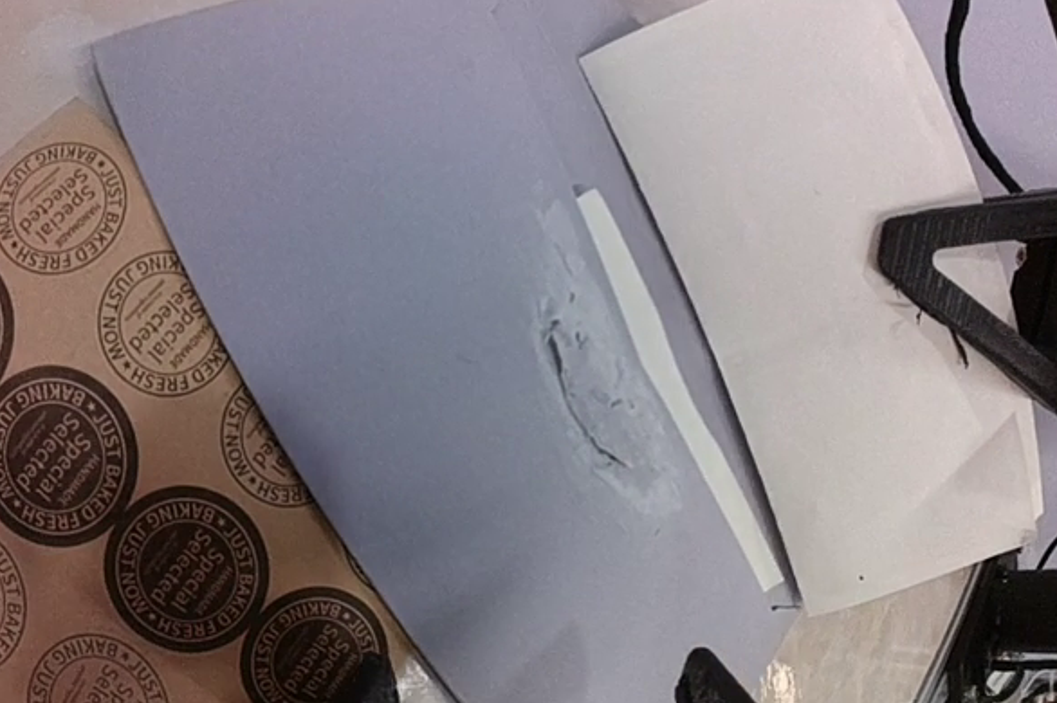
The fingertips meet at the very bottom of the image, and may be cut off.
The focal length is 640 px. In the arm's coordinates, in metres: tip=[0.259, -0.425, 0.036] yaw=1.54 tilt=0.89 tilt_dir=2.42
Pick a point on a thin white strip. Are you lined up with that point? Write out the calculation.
Thin white strip: pixel (673, 383)
Spot straight below the gripper: (448, 647)
Gap right in the picture ≈ 0.068 m
Gap up in the picture ≈ 0.057 m
Picture right, in the arm's axes = (cos(yaw), sin(yaw)) = (cos(1.54), sin(1.54)) = (0.031, 1.000)
Picture up, in the arm's axes = (-sin(yaw), cos(yaw)) = (-1.000, 0.031)
Move = gap right × picture right + gap up × picture up = 0.068 × (0.031, 1.000) + 0.057 × (-1.000, 0.031) = (-0.055, 0.070) m
New position = tip + move = (0.259, -0.425) + (-0.055, 0.070) = (0.204, -0.355) m
Length of the move = √((-0.055)² + 0.070²) = 0.089 m
Lined up (within 0.02 m)? 0.089 ≥ 0.02, so no
